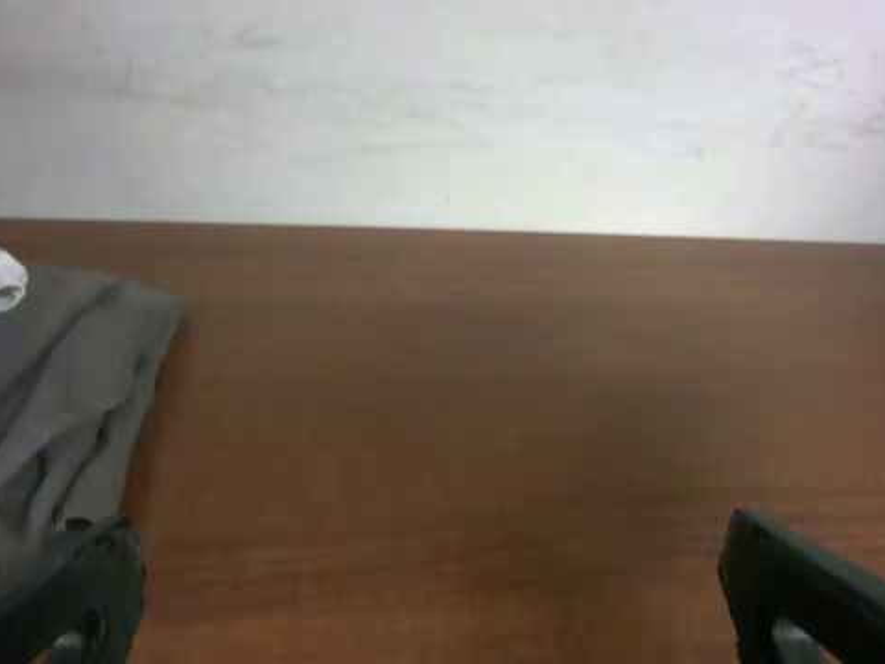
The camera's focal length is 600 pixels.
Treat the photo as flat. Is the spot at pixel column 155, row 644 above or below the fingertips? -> below
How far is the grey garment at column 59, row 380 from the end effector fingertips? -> 28.4cm
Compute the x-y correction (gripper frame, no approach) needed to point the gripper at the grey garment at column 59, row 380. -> left: 19.3cm, then down: 8.4cm
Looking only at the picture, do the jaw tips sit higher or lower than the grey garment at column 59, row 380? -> lower
